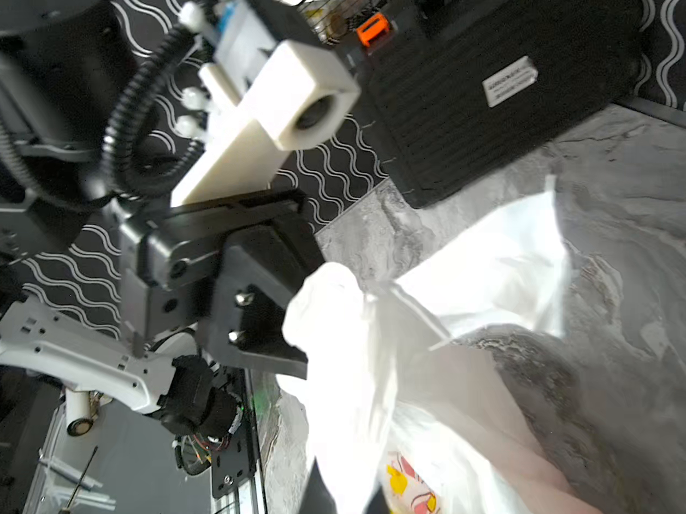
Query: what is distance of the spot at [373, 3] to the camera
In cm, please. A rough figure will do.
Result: Close to 48 cm.
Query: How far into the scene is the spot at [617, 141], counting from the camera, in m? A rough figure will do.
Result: 0.50 m from the camera.
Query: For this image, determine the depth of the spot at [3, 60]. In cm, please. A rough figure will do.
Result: It's 15 cm away.
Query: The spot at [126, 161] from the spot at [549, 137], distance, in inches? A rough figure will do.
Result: Just about 23 in.
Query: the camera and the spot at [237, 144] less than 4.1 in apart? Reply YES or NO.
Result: NO
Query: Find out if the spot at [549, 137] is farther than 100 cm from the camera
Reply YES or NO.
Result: NO
